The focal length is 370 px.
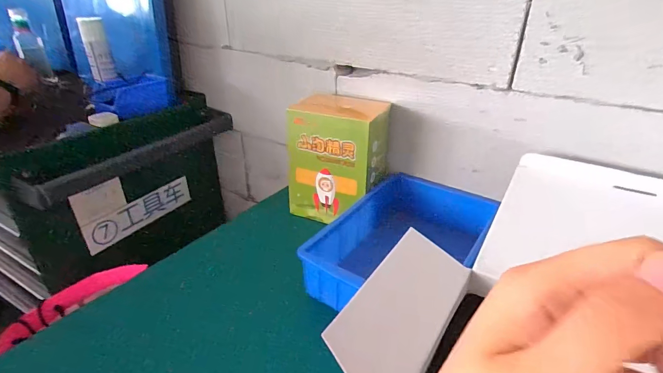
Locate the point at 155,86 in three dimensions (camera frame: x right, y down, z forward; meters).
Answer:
(-0.420, -0.238, 0.881)

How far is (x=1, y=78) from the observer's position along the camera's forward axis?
2.609 feet

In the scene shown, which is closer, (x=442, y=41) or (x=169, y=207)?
(x=442, y=41)

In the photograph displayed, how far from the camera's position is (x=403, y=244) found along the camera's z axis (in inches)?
15.62

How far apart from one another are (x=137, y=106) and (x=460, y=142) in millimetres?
705

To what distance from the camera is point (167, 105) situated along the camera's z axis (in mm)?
912

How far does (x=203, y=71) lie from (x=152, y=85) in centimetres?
13.9

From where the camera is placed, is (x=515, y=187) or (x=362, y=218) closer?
(x=515, y=187)

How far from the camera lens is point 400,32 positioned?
60.4 cm

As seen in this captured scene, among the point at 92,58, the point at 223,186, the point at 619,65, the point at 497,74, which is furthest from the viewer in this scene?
the point at 223,186

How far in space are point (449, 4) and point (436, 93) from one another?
129 mm

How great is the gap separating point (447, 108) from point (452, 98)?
0.018 m

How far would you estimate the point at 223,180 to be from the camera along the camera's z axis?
42.55 inches

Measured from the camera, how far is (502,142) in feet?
1.856

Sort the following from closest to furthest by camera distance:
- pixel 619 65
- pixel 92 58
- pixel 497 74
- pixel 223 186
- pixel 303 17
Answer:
pixel 619 65
pixel 497 74
pixel 303 17
pixel 92 58
pixel 223 186

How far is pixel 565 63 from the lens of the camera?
48.1cm

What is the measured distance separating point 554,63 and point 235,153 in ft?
2.402

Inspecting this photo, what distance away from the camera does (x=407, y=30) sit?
0.595 metres

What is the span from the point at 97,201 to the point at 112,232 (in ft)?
0.306

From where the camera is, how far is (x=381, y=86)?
2.133 feet

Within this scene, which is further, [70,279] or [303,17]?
[70,279]

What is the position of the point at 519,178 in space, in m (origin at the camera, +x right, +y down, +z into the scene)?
(0.253, -0.011, 0.497)

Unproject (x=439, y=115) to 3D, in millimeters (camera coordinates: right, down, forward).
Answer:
(179, -118, 613)
